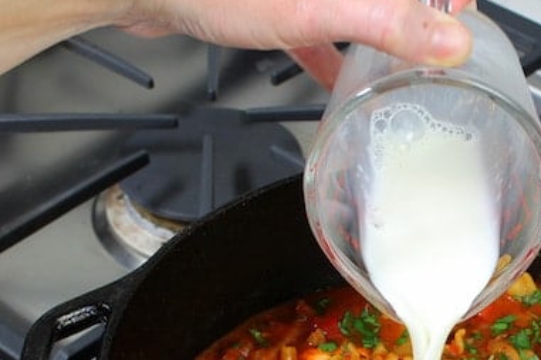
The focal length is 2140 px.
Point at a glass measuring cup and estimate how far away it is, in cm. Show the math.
Position in the image: (406, 121)
Edge pixels: (330, 257), (514, 50)
Size in pixels = √((514 − 330)² + (257 − 50)²) = 277 px
True size ≈ 10.5 cm
Distance = focal length × true size ÷ size in pixels = 2140 × 10.5 ÷ 277 = 81.1 cm
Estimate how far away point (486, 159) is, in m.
0.820
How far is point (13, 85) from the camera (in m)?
1.079
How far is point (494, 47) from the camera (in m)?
0.796
